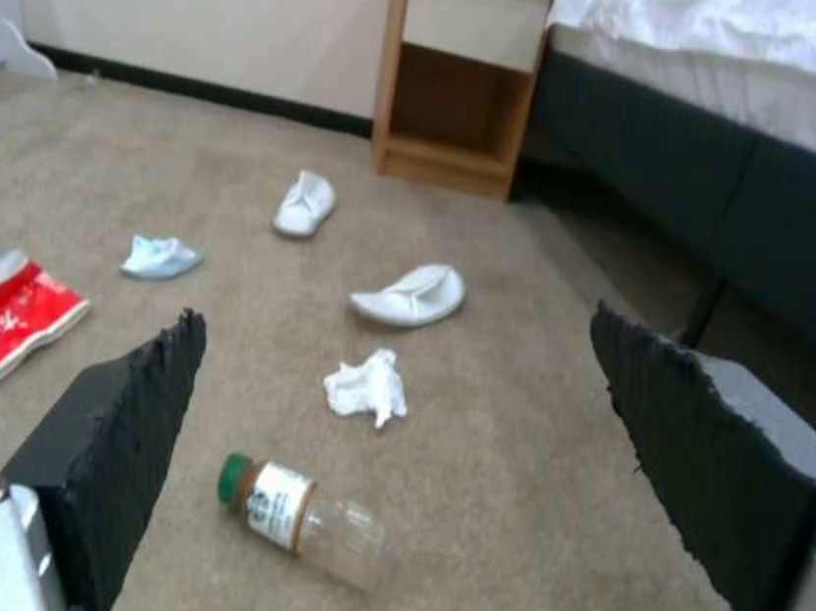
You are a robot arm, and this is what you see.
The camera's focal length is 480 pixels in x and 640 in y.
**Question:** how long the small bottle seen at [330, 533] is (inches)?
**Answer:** It's 6.5 inches long.

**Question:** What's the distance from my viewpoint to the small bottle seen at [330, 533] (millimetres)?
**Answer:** 445 millimetres or so.

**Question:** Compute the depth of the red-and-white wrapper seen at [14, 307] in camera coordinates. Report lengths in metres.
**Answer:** Estimated at 0.603 metres.

